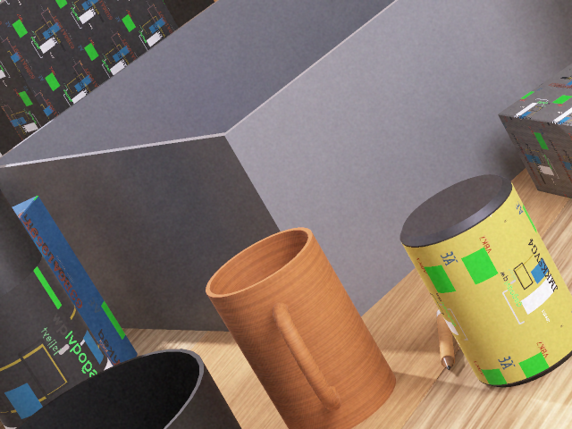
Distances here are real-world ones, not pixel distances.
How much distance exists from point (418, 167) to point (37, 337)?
0.310 meters

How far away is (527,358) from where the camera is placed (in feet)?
3.312

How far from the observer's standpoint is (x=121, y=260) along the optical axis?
1416 millimetres

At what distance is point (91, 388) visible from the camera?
44.16 inches

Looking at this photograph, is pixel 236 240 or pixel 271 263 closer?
pixel 271 263

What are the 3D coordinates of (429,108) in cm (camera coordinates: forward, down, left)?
(128.5, -7.9, -10.7)

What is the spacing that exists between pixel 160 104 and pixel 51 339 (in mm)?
467

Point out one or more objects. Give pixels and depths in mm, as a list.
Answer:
- pen (445, 342): 1106 mm

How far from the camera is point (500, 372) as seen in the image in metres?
1.019

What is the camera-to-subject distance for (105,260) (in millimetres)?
1438

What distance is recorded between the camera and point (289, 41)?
5.569 feet

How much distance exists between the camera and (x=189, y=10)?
3.388 m

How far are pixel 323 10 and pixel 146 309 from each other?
16.97 inches

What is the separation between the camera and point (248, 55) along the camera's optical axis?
1670 mm

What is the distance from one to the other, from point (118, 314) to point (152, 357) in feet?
1.270

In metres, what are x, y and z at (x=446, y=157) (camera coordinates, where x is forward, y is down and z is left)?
(1.293, -0.043, -0.121)

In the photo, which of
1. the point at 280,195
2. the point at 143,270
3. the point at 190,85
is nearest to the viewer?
the point at 280,195

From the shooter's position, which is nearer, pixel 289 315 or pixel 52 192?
pixel 289 315
